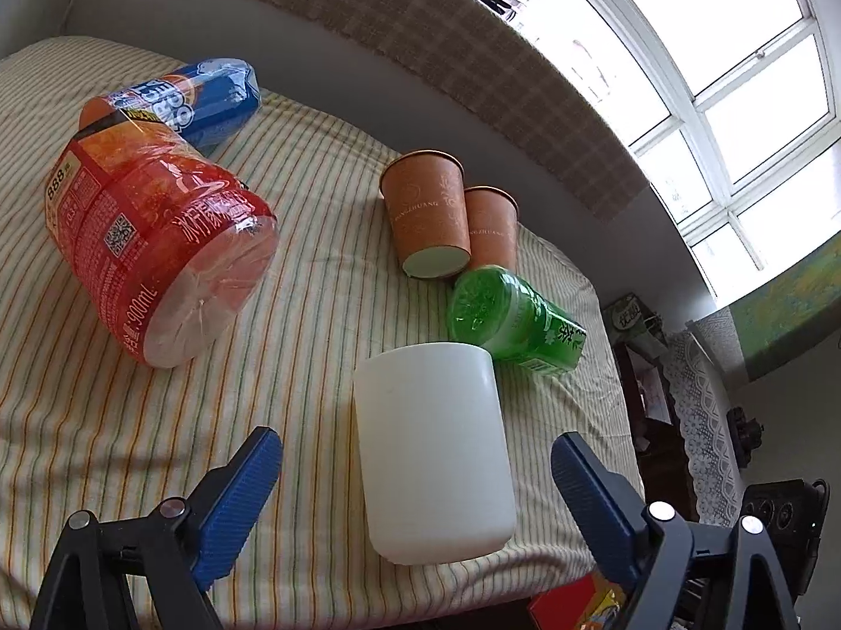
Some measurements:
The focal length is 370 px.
Query: Which way would you flick the green tea bottle at (516,318), left or right from the camera's view, to shrink its gap to the blue-labelled bottle at (197,104)?
a) left
b) right
Result: a)
Query: Reading the photo row by row from the top, which of the blue-labelled bottle at (197,104) or the green tea bottle at (516,318) would you reach first?
a) the green tea bottle
b) the blue-labelled bottle
Result: b)
Query: In the camera image, which way does the gripper travel when it goes straight from the blue-labelled bottle at (197,104) over to the green tea bottle at (516,318): left or right?
a) left
b) right
Result: b)
